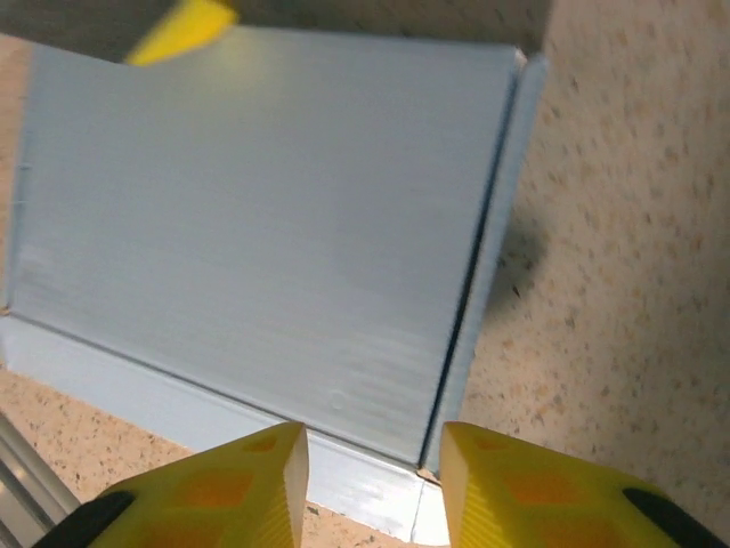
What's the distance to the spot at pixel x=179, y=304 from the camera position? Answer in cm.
17cm.
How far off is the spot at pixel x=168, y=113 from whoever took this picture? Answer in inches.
7in.
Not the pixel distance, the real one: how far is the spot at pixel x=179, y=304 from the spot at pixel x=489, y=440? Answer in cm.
13cm.
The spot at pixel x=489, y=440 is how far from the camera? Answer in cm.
8cm.
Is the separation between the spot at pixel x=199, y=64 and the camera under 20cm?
Yes.
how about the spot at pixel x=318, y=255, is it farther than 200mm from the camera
No.
